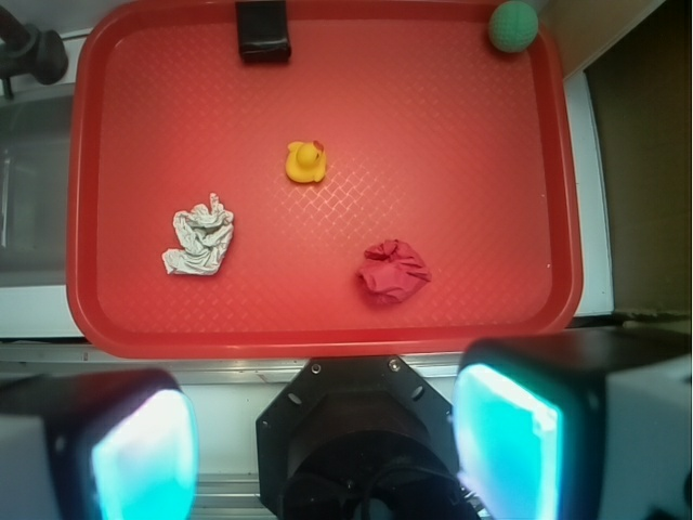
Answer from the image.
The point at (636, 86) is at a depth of 25.4 cm.
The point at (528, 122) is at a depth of 29.6 cm.
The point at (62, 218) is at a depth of 27.6 cm.
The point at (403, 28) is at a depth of 29.6 cm.
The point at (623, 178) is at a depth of 28.0 cm.
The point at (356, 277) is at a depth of 28.2 cm.
